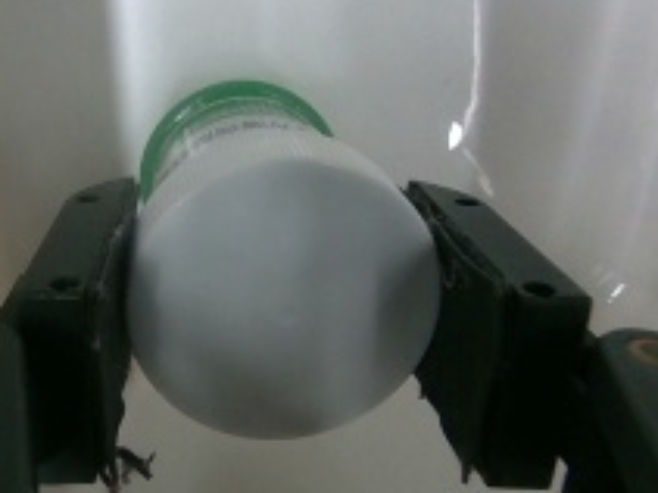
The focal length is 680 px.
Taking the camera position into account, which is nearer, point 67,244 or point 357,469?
point 67,244

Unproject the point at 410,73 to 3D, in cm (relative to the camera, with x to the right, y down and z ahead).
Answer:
(1.7, -3.7, 14.9)

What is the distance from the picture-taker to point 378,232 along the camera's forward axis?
0.086 metres

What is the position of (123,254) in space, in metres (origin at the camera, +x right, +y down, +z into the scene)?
(-0.028, 0.001, 0.089)

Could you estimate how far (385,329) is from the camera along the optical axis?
3.55 inches

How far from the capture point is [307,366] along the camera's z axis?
0.089m

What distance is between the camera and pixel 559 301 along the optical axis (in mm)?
78

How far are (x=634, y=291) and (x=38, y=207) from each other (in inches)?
5.89

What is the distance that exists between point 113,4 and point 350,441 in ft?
0.430

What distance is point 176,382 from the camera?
0.086 metres

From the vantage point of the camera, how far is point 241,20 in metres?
0.136

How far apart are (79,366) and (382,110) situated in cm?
9.8

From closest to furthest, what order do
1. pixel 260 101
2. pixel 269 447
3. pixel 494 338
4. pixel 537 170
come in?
pixel 494 338, pixel 260 101, pixel 537 170, pixel 269 447

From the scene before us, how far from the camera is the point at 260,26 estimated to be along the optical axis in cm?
13.7

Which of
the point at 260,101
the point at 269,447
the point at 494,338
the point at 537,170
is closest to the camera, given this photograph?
the point at 494,338

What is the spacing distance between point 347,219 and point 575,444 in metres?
0.034

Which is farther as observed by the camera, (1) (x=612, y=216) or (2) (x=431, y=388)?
(1) (x=612, y=216)

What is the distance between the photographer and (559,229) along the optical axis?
0.175 meters

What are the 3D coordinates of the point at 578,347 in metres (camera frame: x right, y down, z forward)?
(0.026, 0.011, 0.080)

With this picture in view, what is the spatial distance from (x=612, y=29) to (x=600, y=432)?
0.108 metres

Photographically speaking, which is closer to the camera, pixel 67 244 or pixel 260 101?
pixel 67 244

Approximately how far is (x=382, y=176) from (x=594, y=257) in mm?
112

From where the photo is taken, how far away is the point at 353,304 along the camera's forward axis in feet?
0.289
